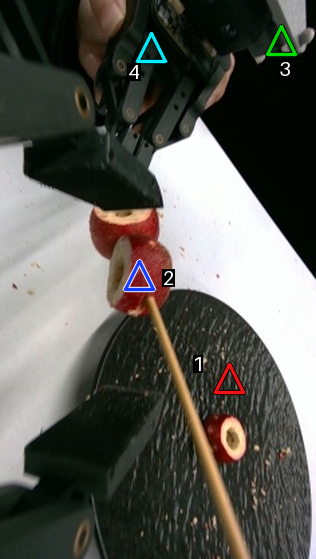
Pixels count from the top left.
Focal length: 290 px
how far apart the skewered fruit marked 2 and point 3 152 millimeters
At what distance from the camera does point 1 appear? 243 millimeters
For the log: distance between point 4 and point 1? 234 millimeters
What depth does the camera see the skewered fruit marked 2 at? 93 millimeters
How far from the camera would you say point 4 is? 152 millimeters
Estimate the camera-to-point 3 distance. 149 millimeters
